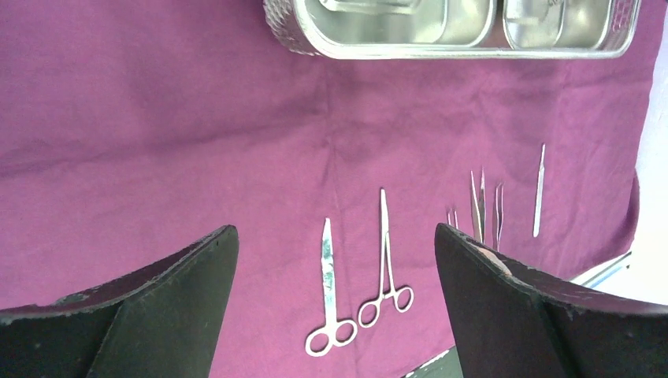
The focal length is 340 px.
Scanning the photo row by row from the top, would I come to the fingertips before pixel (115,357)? yes
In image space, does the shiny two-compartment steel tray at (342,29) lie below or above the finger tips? above
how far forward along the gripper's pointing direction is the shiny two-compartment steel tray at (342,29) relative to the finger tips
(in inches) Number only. 6.5
